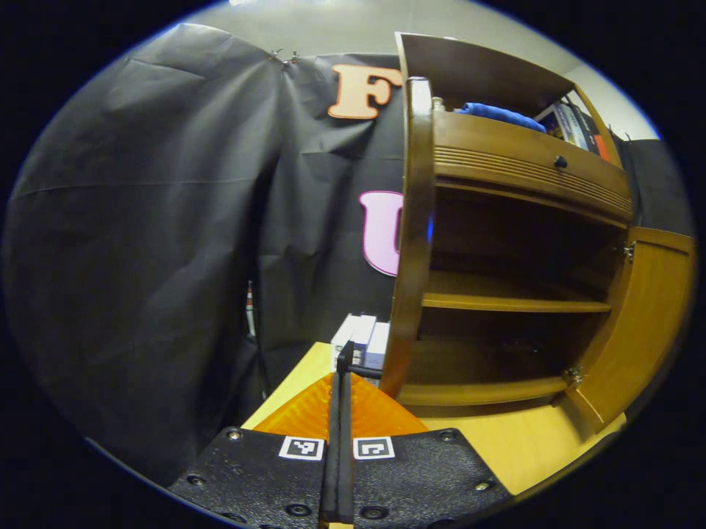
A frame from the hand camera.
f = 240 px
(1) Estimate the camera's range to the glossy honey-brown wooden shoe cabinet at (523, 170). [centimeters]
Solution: 24.5 cm
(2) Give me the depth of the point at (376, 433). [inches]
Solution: 3.0 in
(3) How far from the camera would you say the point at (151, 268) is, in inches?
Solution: 13.5 in
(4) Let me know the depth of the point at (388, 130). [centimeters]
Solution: 59.5 cm
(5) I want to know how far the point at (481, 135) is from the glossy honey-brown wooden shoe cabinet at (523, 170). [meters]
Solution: 0.082 m
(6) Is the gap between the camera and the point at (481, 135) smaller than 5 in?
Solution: no
